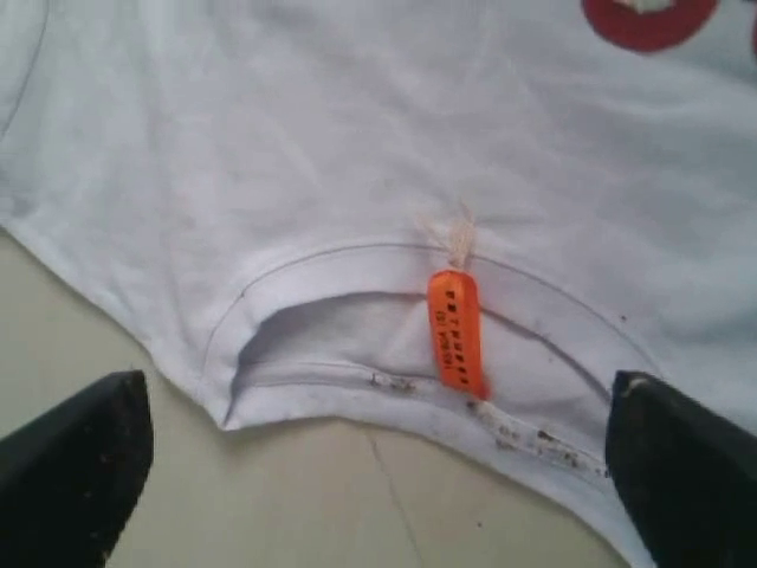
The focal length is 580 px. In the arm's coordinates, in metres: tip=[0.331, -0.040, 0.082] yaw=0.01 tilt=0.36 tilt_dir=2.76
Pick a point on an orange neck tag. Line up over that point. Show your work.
Orange neck tag: pixel (458, 333)
Where the gripper would land: (464, 297)
Offset right in the image: about -0.001 m
Offset up in the image: about -0.014 m
Image right, in the arm's axes = (cos(yaw), sin(yaw)) = (cos(0.01), sin(0.01)) = (1.000, 0.010)
Image up, in the arm's axes = (-sin(yaw), cos(yaw)) = (-0.010, 1.000)
Move = offset right * image right + offset up * image up = -0.001 * (1.000, 0.010) + (-0.014) * (-0.010, 1.000) = (-0.001, -0.014) m
Target = tip + move = (0.331, -0.040) + (-0.001, -0.014) = (0.330, -0.054) m
Length of the move = sqrt((-0.001)^2 + (-0.014)^2) = 0.014 m
Lined up before moving (within 0.02 m)? 0.014 < 0.02, so yes
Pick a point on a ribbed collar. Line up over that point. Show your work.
Ribbed collar: pixel (356, 379)
Where the gripper would land: (464, 297)
Offset right in the image: about -0.045 m
Offset up in the image: about -0.044 m
Image right, in the arm's axes = (cos(yaw), sin(yaw)) = (cos(0.01), sin(0.01)) = (1.000, 0.010)
Image up, in the arm's axes = (-sin(yaw), cos(yaw)) = (-0.010, 1.000)
Move = offset right * image right + offset up * image up = -0.045 * (1.000, 0.010) + (-0.044) * (-0.010, 1.000) = (-0.045, -0.044) m
Target = tip + move = (0.331, -0.040) + (-0.045, -0.044) = (0.286, -0.084) m
Length of the move = sqrt((-0.045)^2 + (-0.044)^2) = 0.063 m
Lined up before moving (within 0.02 m)? 0.063 >= 0.02, so no
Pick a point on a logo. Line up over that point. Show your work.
Logo: pixel (649, 18)
Where the gripper would land: (464, 297)
Offset right in the image: about 0.051 m
Offset up in the image: about 0.088 m
Image right, in the arm's axes = (cos(yaw), sin(yaw)) = (cos(0.01), sin(0.01)) = (1.000, 0.010)
Image up, in the arm's axes = (-sin(yaw), cos(yaw)) = (-0.010, 1.000)
Move = offset right * image right + offset up * image up = 0.051 * (1.000, 0.010) + 0.088 * (-0.010, 1.000) = (0.050, 0.089) m
Target = tip + move = (0.331, -0.040) + (0.050, 0.089) = (0.381, 0.049) m
Length of the move = sqrt(0.050^2 + 0.089^2) = 0.102 m
Lined up before moving (within 0.02 m)? 0.102 >= 0.02, so no
